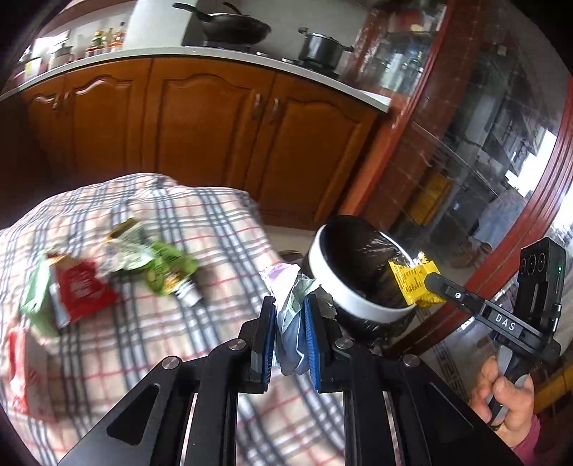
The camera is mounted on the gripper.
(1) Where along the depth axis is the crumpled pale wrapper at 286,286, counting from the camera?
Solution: From the viewpoint of this photo, the crumpled pale wrapper at 286,286 is 122 millimeters away.
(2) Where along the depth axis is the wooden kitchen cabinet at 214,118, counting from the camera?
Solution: From the viewpoint of this photo, the wooden kitchen cabinet at 214,118 is 688 millimeters away.
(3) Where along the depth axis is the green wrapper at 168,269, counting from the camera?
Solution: From the viewpoint of this photo, the green wrapper at 168,269 is 216 millimeters away.
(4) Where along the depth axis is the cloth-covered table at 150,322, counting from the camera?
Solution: From the viewpoint of this photo, the cloth-covered table at 150,322 is 188 millimeters away.
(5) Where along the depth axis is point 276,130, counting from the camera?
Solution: From the viewpoint of this photo, point 276,130 is 776 millimeters away.
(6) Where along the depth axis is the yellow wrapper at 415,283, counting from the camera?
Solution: From the viewpoint of this photo, the yellow wrapper at 415,283 is 184 millimeters away.
